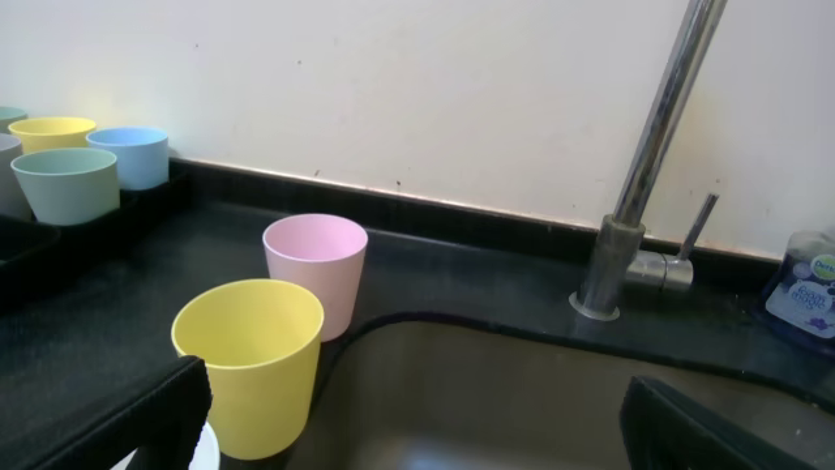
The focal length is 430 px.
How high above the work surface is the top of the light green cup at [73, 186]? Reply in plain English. Its top is 86 millimeters up.
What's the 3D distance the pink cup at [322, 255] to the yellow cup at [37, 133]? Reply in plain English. Roughly 362 millimeters in a straight line.
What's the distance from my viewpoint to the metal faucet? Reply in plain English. The metal faucet sits about 376 millimeters away.
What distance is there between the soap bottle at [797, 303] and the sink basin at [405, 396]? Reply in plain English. It comes to 378 millimeters.
